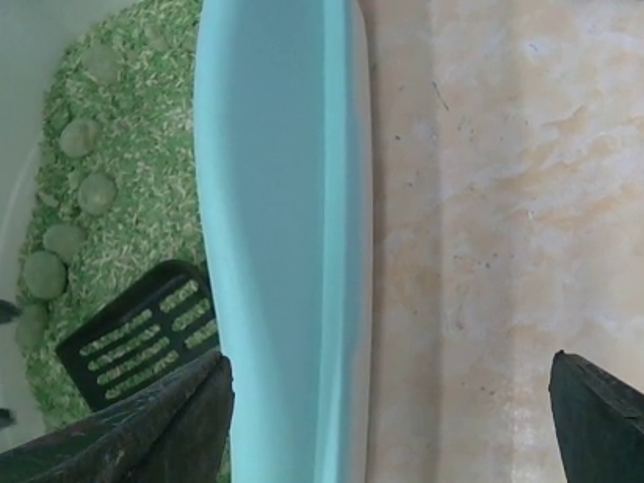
[request] Sideways, where's the green granular litter compared to the fingertips?
(a) left by 21.2 cm
(b) right by 21.2 cm
[reply] (a)
[request] How far apart sideways are the gripper tips and the black slotted plastic scoop near (157, 325), and in what direction?
(a) left by 17.3 cm
(b) right by 17.3 cm
[reply] (a)
[request] Tell me whether the jaws would still fall short of the black slotted plastic scoop near (157, 325) once pushed 42 cm along their axis.
(a) Yes
(b) No
[reply] (b)
